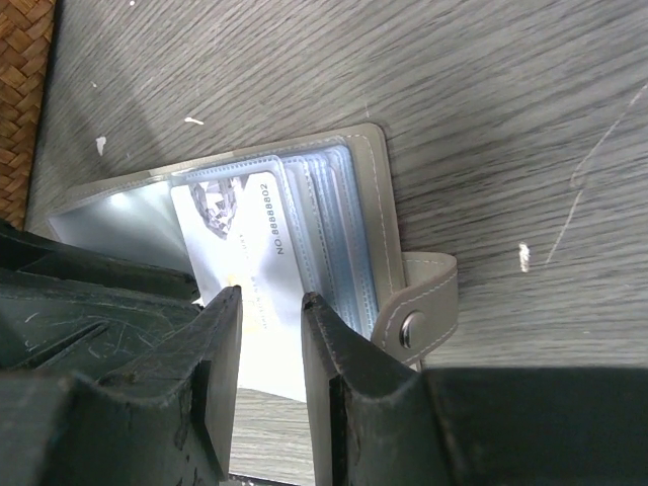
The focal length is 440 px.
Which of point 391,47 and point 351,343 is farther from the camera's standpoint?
point 391,47

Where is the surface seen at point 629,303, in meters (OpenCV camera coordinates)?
(0.077, 0.015, 0.118)

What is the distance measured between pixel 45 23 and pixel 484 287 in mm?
203

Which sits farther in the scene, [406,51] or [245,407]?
[245,407]

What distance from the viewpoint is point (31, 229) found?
26.5 cm

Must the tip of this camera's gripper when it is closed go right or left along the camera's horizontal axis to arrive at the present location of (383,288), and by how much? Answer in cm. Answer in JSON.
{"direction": "right", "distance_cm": 3.7}

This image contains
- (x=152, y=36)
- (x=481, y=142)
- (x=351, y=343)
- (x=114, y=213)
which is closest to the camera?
(x=351, y=343)

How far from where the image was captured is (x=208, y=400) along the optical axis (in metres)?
0.078

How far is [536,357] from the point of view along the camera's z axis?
0.134 meters

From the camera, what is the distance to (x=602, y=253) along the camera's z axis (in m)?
0.117

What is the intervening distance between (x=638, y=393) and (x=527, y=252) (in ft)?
0.314

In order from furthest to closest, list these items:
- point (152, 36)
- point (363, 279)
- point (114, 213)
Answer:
point (114, 213), point (152, 36), point (363, 279)

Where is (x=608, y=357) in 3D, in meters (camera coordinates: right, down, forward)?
(0.076, 0.031, 0.125)

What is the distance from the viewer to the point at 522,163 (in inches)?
4.66

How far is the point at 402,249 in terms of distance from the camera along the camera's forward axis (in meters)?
0.143

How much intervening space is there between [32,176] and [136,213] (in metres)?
0.108

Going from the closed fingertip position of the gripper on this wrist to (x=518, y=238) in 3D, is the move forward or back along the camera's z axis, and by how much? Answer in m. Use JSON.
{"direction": "back", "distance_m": 0.023}

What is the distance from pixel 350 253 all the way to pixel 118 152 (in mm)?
126

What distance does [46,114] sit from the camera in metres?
0.214

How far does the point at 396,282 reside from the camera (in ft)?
0.458

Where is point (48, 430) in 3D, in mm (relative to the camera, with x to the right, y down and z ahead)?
(-20, 14, 30)

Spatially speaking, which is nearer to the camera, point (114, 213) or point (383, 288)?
point (383, 288)

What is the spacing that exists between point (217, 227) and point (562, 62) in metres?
0.113

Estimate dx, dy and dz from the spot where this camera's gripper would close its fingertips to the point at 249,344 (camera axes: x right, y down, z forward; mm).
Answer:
(-12, 21, 25)

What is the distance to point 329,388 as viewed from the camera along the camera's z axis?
0.073 m

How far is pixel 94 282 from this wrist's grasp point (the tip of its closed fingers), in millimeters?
73

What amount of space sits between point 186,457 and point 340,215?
8.9cm
